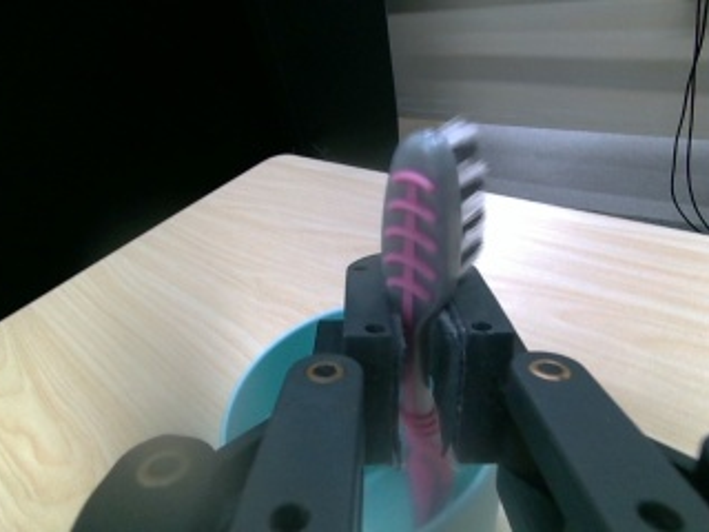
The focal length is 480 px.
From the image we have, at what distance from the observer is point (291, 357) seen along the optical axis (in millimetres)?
176

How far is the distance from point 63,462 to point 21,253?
0.987m

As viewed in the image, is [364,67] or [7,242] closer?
[7,242]

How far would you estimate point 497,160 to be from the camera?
1852mm

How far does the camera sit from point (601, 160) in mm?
1562

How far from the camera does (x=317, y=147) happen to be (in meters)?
1.509

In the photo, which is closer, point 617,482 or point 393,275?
point 617,482

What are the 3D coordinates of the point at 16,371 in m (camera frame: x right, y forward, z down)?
(-0.253, 0.364, 0.079)

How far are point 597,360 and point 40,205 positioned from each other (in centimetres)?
118.6

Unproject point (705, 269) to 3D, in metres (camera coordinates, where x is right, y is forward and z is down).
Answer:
(0.218, 0.292, 0.002)

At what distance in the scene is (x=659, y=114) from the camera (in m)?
1.217

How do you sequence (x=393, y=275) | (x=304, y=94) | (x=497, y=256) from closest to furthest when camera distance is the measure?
(x=393, y=275)
(x=497, y=256)
(x=304, y=94)

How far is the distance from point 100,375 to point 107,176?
98.2 centimetres

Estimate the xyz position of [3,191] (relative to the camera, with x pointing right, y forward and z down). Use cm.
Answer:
(-74.1, 102.5, -15.7)

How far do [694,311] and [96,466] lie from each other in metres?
0.352

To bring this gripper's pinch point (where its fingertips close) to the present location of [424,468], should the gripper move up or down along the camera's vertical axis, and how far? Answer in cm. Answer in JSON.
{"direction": "down", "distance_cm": 3.4}

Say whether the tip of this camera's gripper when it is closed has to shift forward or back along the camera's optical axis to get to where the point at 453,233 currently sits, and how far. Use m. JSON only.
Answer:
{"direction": "back", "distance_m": 0.028}

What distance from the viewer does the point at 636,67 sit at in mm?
1187

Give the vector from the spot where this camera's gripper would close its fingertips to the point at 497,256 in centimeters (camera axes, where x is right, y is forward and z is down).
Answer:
(9.3, 23.6, -1.4)

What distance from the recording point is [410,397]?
3.65 inches

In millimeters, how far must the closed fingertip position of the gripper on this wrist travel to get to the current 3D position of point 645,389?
193

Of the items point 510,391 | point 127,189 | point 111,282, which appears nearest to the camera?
point 510,391

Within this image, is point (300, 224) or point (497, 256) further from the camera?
point (300, 224)

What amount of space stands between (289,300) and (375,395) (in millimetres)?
283

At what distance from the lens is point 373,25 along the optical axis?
1.196 metres

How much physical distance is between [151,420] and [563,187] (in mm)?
1636

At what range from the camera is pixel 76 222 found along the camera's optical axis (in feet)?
3.756
